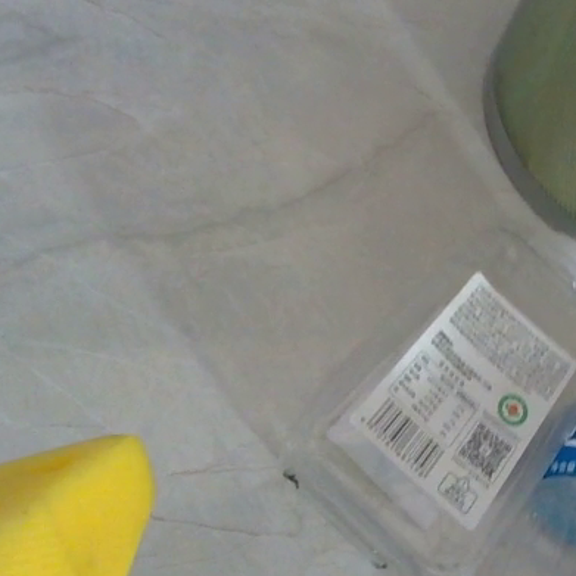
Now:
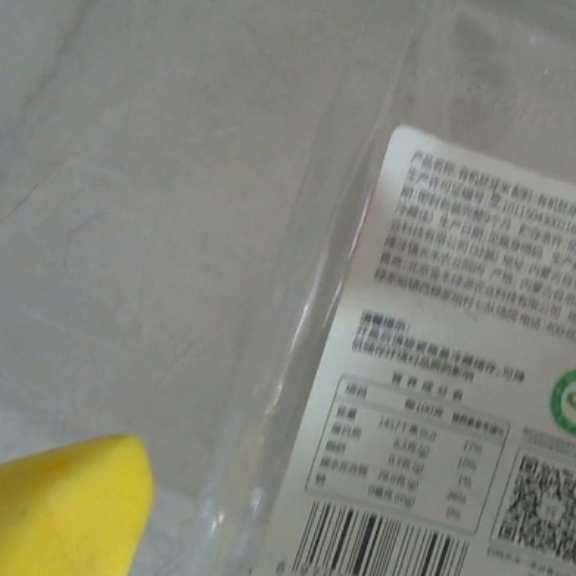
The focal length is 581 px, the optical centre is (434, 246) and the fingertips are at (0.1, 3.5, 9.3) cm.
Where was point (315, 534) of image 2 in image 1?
[383, 412]
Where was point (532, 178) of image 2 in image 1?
[517, 314]
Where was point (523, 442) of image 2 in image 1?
[482, 416]
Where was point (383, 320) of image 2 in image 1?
[446, 337]
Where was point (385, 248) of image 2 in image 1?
[457, 310]
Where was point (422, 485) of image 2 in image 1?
[434, 415]
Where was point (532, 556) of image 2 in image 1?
[471, 467]
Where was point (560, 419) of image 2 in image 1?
[500, 412]
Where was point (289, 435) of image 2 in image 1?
[390, 365]
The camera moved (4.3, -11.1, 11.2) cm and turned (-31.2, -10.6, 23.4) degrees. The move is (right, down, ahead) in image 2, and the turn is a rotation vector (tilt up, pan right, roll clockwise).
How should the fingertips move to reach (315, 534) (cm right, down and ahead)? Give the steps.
Match in image 1: (383, 412)
Lens distortion: small
Corrected for the turn = (383, 412) rotated by (31.2, 10.6, -23.4) degrees = (495, 80)
Parallax in y = 80 - 534 = -454 px
Pixels from centre = 80 - 246 = -166 px
Depth = (focal length · move down - pixels from centre · move ahead) / parallax = (581 · (-11.1) - (-166) · 11.2) / (-454) = (-6449.1 - (-1859.2)) / (-454) = -4589.9 / (-454) = 10.1 cm
Right of the camera = (x - centre x) · depth / focal length = (315 - 434) · 10.1 / 581 = -2.1 cm
Down from the camera = (y - centre y) · depth / focal length = (534 - 246) · 10.1 / 581 = 5.0 cm
Offset = (right, down, depth) - fingertips = (-2.1, 5.0, 10.1) - (0.1, 3.5, 9.3) = (-2.2, 1.5, 0.8) cm
Between the fingers? maybe
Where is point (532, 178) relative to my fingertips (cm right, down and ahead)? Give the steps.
Match in image 1: (517, 314)
Lens distortion: small
Corrected for the turn = (517, 314) rotated by (31.2, 10.6, -23.4) degrees = (598, -88)
Parallax in y = -88 - 178 = -266 px
Pixels from centre = -88 - 246 = -334 px
Depth = (focal length · move down - pixels from centre · move ahead) / parallax = (581 · (-11.1) - (-334) · 11.2) / (-266) = (-6449.1 - (-3740.8)) / (-266) = -2708.3 / (-266) = 10.2 cm
Right of the camera = (x - centre x) · depth / focal length = (532 - 434) · 10.2 / 581 = 1.7 cm
Down from the camera = (y - centre y) · depth / focal length = (178 - 246) · 10.2 / 581 = -1.2 cm
Offset = (right, down, depth) - fingertips = (1.7, -1.2, 10.2) - (0.1, 3.5, 9.3) = (1.6, -4.7, 0.9) cm
Between the fingers? no
